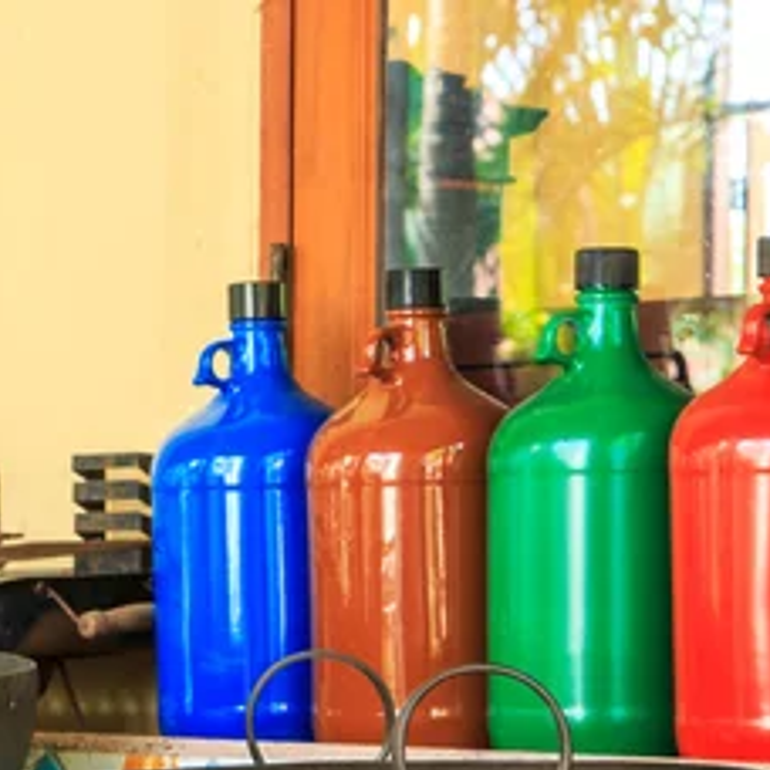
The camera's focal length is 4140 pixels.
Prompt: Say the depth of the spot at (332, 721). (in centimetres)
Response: 303.7 cm

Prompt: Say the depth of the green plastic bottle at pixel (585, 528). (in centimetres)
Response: 287.7 cm

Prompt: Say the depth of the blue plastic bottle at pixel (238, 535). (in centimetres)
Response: 309.9 cm

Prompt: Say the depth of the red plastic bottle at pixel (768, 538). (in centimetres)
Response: 278.8 cm

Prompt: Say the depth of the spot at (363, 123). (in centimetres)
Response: 330.9 cm

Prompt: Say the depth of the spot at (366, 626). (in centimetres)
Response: 301.1 cm

